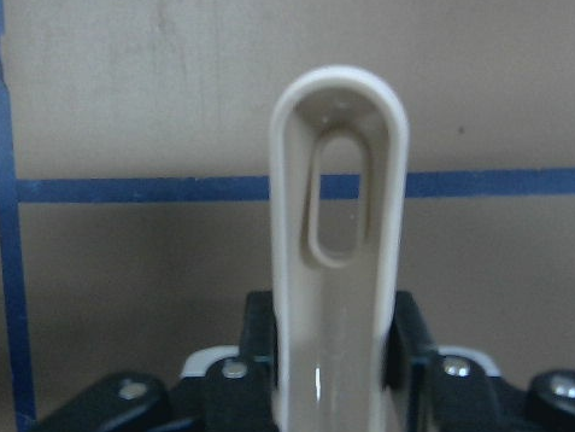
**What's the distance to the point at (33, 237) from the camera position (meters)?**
0.238m

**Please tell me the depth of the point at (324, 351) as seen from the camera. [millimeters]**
161mm

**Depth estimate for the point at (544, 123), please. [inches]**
8.1in

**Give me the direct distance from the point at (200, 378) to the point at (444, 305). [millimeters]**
125mm

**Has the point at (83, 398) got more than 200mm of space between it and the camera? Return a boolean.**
false

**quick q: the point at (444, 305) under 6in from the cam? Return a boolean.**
false

